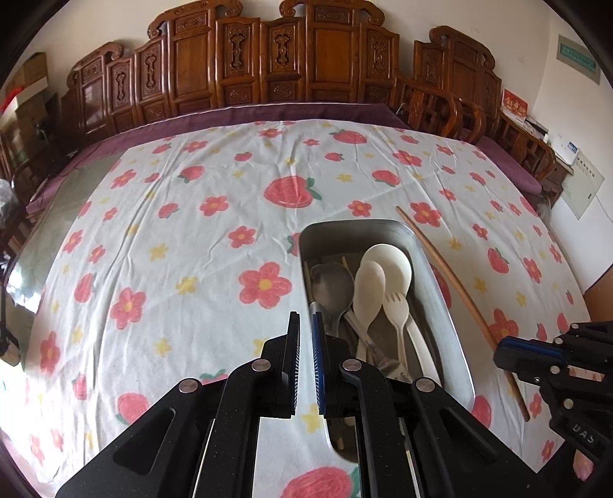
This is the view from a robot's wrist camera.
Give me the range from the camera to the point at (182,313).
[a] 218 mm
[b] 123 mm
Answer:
a
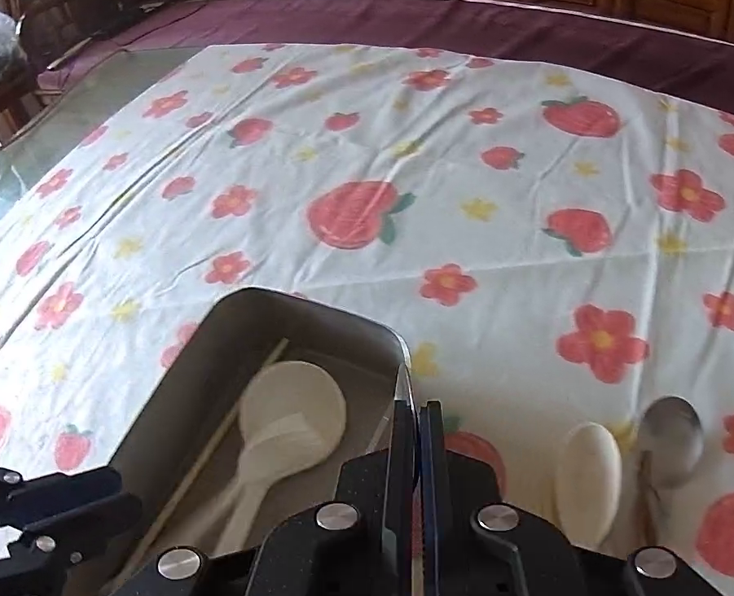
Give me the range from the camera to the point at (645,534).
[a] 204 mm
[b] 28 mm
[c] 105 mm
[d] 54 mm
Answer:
a
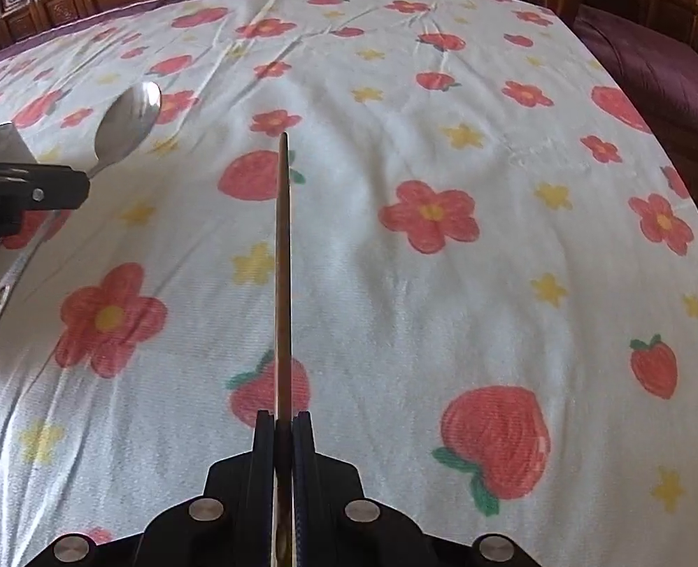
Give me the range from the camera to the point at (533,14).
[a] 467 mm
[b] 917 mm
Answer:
a
